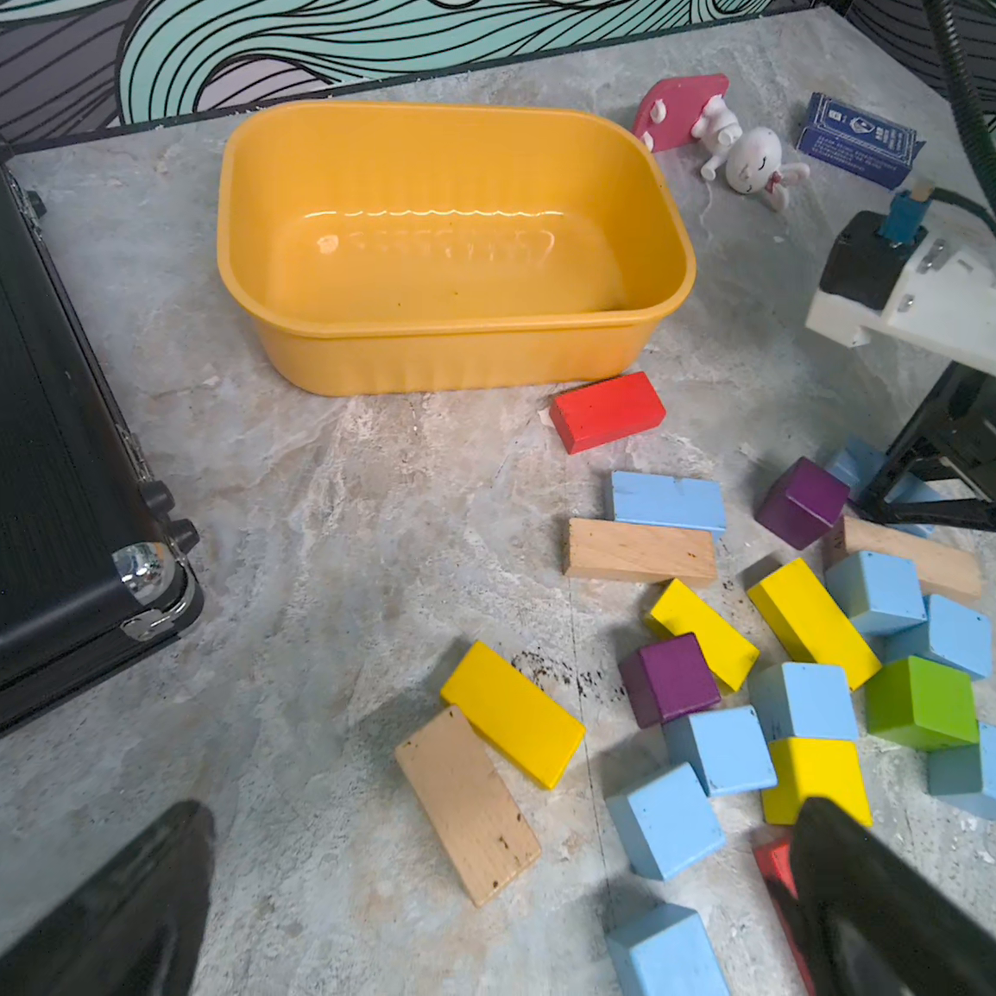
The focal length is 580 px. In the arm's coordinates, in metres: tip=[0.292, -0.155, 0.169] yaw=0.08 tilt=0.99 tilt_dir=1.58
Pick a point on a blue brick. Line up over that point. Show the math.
Blue brick: at (668, 501)
Where the gripper would land: (457, 831)
Offset right in the picture ≈ 0.106 m
Offset up in the picture ≈ 0.143 m
Picture right, in the arm's axes = (cos(yaw), sin(yaw)) = (cos(0.08), sin(0.08)) = (0.997, 0.080)
Picture up, in the arm's axes = (-sin(yaw), cos(yaw)) = (-0.080, 0.997)
Move = offset right × picture right + offset up × picture up = 0.106 × (0.997, 0.080) + 0.143 × (-0.080, 0.997) = (0.094, 0.151) m
New position = tip + move = (0.292, -0.155) + (0.094, 0.151) = (0.386, -0.004) m
Length of the move = √(0.094² + 0.151²) = 0.178 m
Lined up already (within 0.02 m)? 0.178 ≥ 0.02, so no
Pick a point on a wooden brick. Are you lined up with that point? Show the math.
Wooden brick: at (467, 803)
Where the gripper would land: (457, 831)
Offset right in the picture ≈ 0.004 m
Offset up in the picture ≈ 0.009 m
Picture right, in the arm's axes = (cos(yaw), sin(yaw)) = (cos(0.08), sin(0.08)) = (0.997, 0.080)
Picture up, in the arm's axes = (-sin(yaw), cos(yaw)) = (-0.080, 0.997)
Move = offset right × picture right + offset up × picture up = 0.004 × (0.997, 0.080) + 0.009 × (-0.080, 0.997) = (0.003, 0.009) m
New position = tip + move = (0.292, -0.155) + (0.003, 0.009) = (0.295, -0.146) m
Length of the move = √(0.003² + 0.009²) = 0.009 m
Lined up (within 0.02 m)? 0.009 < 0.02, so yes
